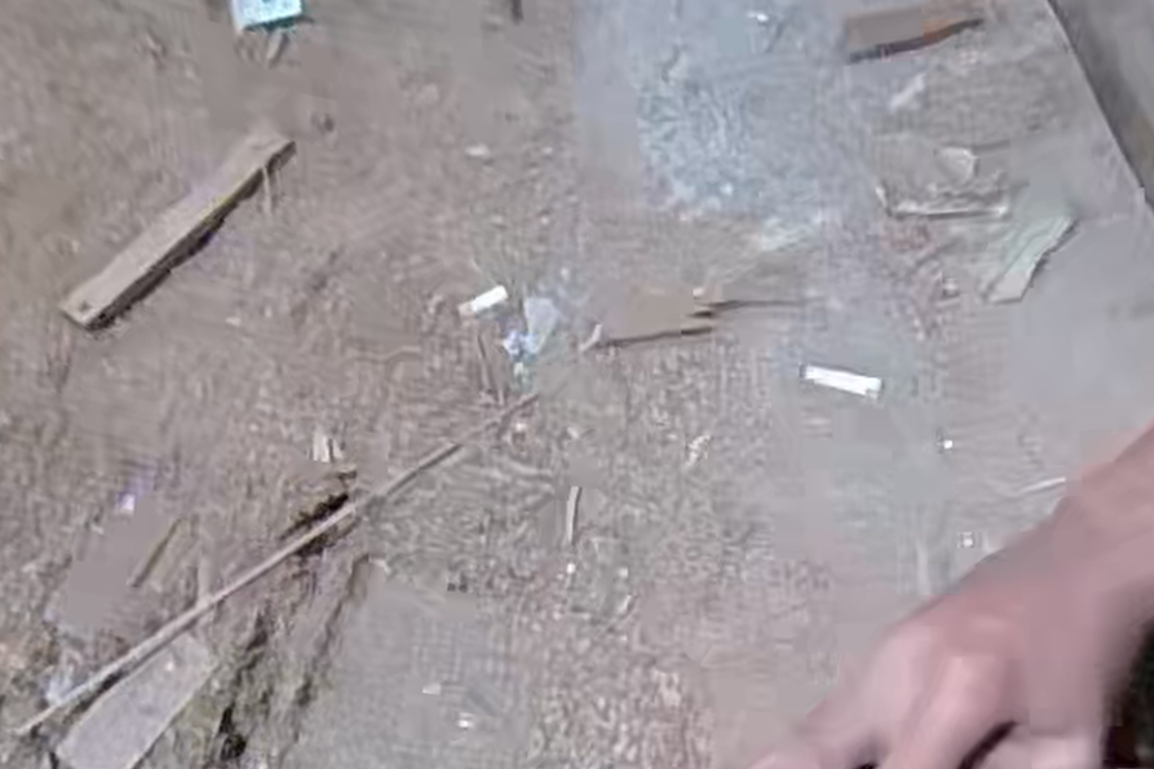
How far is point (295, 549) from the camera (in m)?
0.541
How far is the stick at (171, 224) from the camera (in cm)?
61.0
